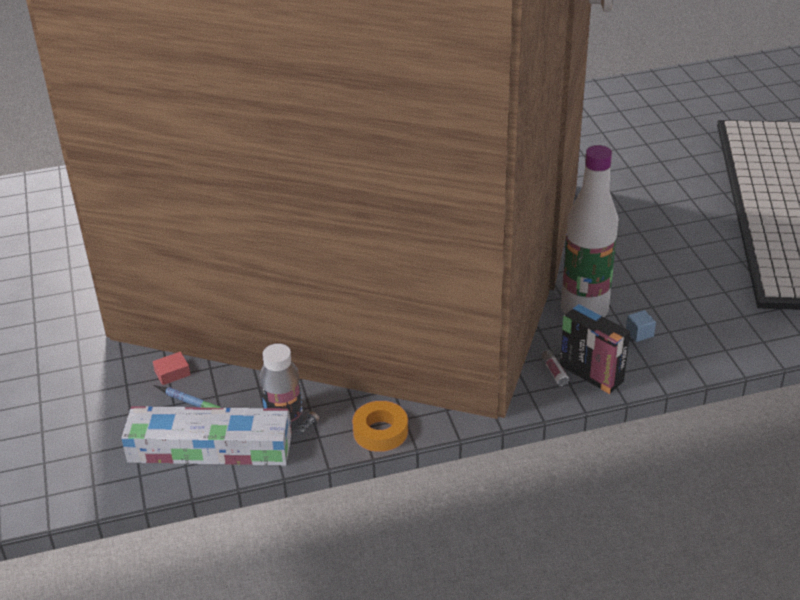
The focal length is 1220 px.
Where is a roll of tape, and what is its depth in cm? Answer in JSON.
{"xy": [380, 436], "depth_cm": 135.3}
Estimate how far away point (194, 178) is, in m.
1.310
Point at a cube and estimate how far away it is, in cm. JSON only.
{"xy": [640, 325], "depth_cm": 147.7}
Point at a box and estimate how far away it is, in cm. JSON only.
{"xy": [207, 435], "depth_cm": 133.2}
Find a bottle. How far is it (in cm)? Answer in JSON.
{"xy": [281, 383], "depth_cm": 134.2}
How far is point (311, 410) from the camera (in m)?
1.414
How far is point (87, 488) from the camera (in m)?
1.330
